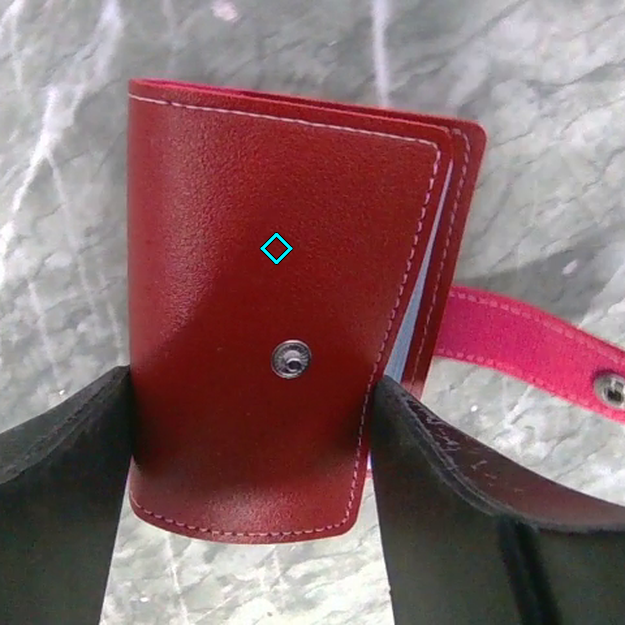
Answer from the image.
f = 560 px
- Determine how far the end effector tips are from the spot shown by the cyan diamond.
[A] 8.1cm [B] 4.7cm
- [B]
